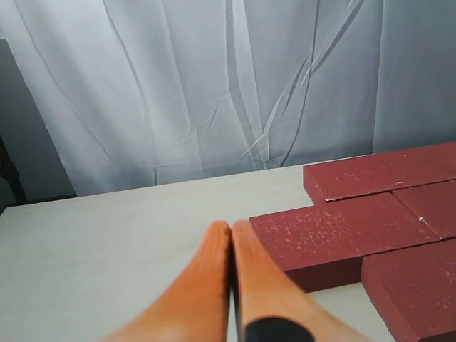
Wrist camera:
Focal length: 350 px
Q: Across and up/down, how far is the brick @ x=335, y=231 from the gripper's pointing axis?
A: right by 0.156 metres; down by 0.211 metres
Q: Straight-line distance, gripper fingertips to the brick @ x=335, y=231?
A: 0.429 metres
